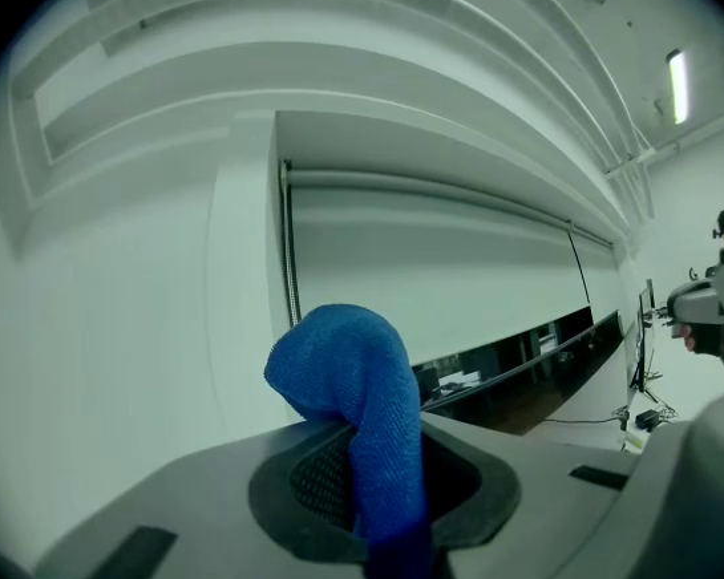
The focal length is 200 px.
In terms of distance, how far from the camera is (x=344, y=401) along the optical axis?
8.5 centimetres

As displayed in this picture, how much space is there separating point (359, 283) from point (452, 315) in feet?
1.013

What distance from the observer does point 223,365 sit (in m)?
0.234

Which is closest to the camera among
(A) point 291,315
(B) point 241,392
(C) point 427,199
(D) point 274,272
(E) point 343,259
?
(B) point 241,392

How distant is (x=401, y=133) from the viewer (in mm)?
499

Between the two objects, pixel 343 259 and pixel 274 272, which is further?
pixel 343 259

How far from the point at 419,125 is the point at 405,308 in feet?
1.758

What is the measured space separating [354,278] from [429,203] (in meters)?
0.421

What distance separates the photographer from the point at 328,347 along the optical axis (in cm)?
9.6

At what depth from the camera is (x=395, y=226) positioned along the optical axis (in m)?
0.625

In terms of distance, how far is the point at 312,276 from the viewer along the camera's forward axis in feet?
1.704

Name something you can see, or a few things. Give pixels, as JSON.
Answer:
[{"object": "cloth", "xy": [354, 387]}]

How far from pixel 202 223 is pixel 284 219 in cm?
26.6

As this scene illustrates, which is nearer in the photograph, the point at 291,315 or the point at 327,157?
the point at 291,315

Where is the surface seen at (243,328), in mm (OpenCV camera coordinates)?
(-164, 51, 254)

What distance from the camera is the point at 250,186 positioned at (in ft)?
1.030

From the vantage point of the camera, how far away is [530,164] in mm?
658

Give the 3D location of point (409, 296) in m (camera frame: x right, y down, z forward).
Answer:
(0.138, 0.020, 0.570)
